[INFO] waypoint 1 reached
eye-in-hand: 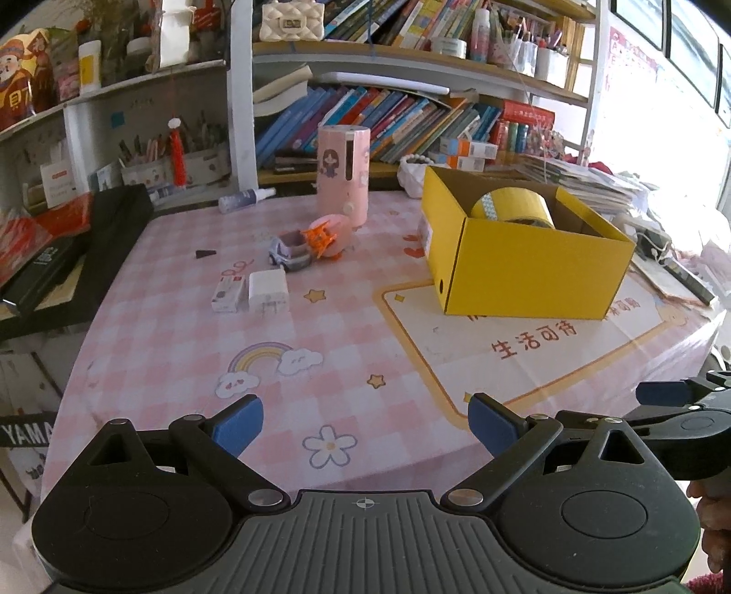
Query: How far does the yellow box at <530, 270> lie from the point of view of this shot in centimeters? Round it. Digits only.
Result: 34
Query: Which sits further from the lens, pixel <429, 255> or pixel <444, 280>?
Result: pixel <429, 255>
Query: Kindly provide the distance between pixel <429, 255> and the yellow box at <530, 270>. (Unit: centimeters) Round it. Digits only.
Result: 16
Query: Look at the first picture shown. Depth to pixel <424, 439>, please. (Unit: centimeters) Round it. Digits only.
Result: 25
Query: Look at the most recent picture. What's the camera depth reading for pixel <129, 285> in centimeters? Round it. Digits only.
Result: 40
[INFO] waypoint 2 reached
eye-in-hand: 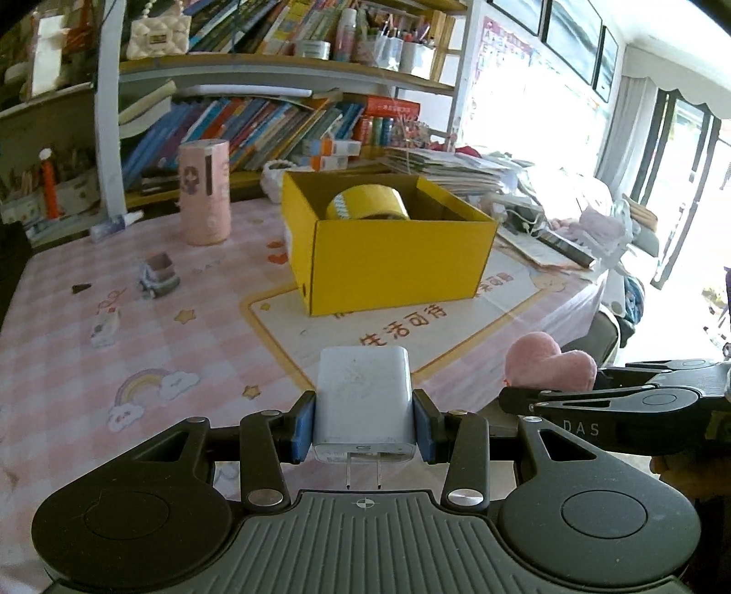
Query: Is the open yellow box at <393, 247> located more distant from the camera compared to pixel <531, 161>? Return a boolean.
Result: False
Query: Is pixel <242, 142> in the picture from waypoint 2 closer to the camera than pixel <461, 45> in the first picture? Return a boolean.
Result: False
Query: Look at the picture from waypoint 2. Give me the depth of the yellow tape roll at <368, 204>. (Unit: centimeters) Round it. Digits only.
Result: 34
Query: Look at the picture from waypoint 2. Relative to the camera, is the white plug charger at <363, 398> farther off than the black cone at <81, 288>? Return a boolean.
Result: False
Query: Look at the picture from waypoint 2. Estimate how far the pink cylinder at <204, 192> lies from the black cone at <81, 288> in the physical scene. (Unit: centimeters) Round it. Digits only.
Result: 24
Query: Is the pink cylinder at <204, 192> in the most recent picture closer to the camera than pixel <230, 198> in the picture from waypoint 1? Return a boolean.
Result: True
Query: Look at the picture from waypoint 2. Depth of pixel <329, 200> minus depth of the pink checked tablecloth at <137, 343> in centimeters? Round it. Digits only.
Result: 21
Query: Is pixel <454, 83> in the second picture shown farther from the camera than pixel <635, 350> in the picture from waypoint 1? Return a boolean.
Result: True
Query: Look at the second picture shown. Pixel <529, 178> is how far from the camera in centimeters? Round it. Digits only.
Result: 150
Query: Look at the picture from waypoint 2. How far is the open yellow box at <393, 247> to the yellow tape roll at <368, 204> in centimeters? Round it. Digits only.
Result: 6
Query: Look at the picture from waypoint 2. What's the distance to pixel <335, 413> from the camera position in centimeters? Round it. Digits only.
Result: 13
